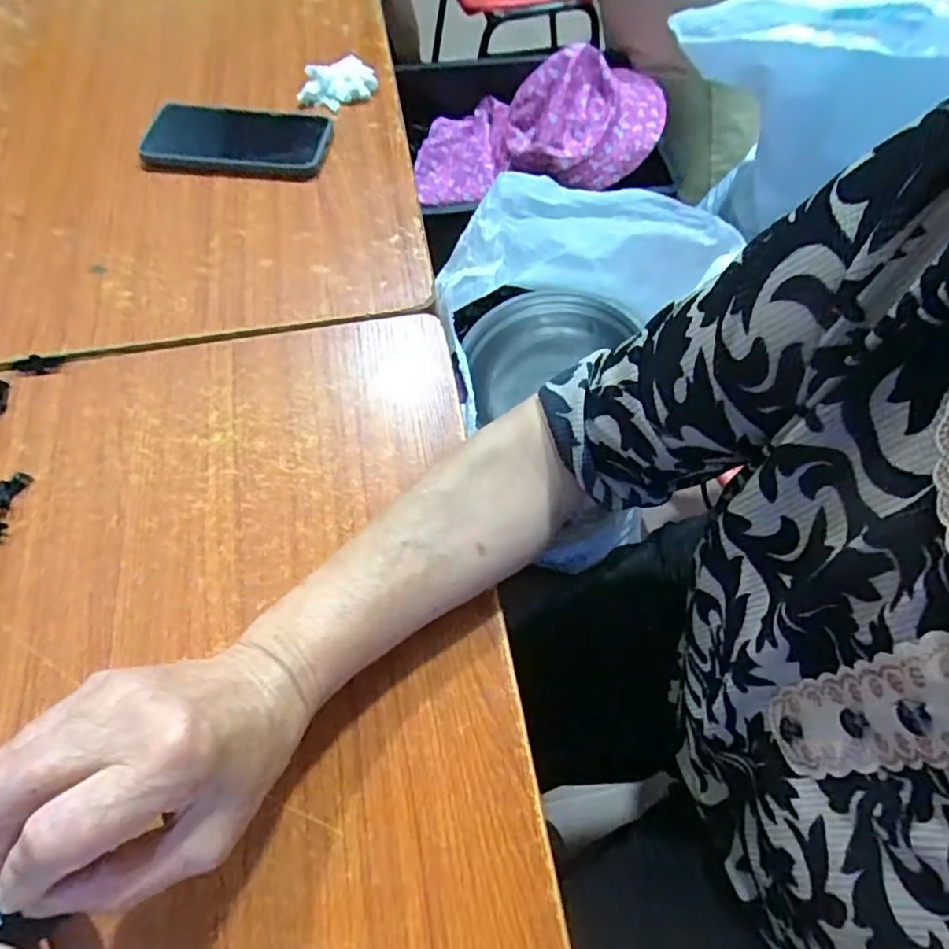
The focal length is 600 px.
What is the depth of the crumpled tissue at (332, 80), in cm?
58.6
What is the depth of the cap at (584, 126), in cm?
103.0
